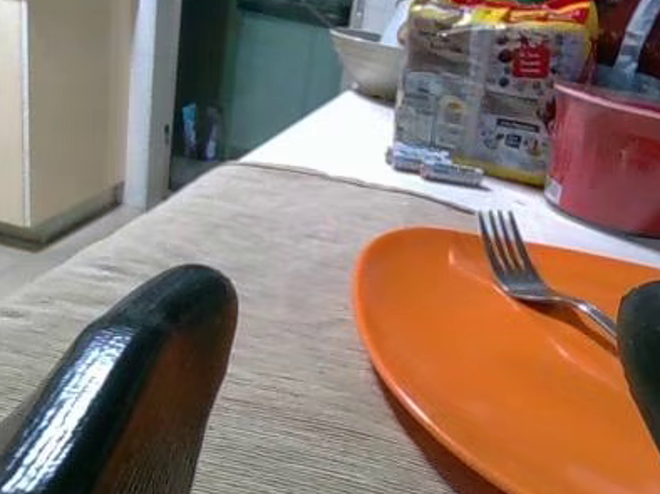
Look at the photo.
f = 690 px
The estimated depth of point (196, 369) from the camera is 0.086 m.
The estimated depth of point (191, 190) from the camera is 0.376 m.
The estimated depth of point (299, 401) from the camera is 0.207 m.
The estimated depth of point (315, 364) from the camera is 0.228 m.
